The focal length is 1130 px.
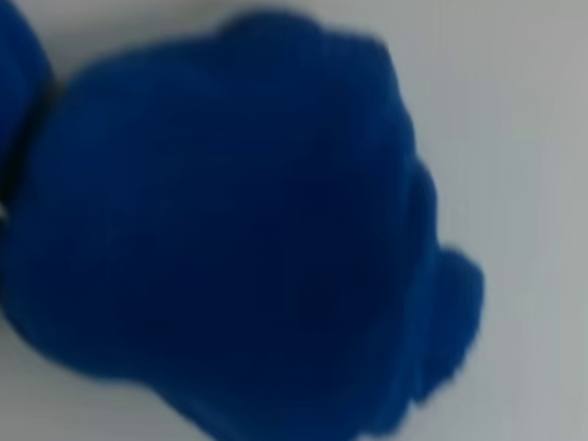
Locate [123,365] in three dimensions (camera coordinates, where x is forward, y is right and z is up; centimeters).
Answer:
(20.5, -3.0, -2.6)

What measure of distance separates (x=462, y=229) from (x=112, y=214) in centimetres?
9.4

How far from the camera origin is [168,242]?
19.9cm

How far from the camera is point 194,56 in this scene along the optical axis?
0.703ft

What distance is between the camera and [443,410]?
25.8 cm

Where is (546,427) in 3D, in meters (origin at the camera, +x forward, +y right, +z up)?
(0.261, 0.059, -0.049)

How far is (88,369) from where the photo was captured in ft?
0.682

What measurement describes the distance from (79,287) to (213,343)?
0.024m

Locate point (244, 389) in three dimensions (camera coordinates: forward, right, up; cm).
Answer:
(20.4, -0.9, -3.0)

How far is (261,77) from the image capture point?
210mm

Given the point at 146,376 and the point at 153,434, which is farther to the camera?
the point at 153,434

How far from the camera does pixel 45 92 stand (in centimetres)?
21.4

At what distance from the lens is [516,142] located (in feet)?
0.868

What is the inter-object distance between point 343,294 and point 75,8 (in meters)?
0.096

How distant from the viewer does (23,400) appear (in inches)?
9.81

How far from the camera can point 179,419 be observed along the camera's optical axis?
0.828 ft

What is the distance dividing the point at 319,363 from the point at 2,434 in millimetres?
82

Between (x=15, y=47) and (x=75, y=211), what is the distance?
1.32 inches

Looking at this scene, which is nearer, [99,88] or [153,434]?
[99,88]

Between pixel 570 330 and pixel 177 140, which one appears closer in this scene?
pixel 177 140
